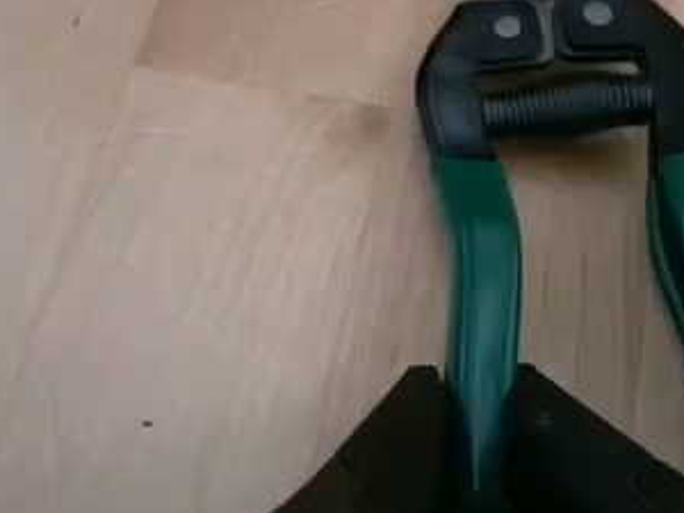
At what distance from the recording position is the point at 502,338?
0.10 meters

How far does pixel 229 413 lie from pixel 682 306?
2.54 inches

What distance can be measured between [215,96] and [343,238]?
0.102ft

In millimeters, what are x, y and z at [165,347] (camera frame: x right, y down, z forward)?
(-25, 13, 105)

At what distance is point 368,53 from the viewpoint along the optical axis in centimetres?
11.8

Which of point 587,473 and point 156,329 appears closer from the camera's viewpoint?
point 587,473

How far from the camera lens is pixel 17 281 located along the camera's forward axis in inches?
4.34

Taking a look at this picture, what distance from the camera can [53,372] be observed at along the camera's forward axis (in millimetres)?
105

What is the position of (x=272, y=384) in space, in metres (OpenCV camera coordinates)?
(-0.009, 0.018, 0.103)

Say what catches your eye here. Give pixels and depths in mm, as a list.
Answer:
- metal pruning shears [484, 263]: 99 mm

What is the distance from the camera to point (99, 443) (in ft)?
0.33

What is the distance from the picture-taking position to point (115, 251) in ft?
0.36

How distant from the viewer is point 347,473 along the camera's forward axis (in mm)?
71

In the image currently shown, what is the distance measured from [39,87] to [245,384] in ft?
0.19

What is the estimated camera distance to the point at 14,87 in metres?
0.12

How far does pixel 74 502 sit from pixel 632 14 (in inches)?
4.14

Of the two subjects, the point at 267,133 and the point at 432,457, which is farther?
the point at 267,133
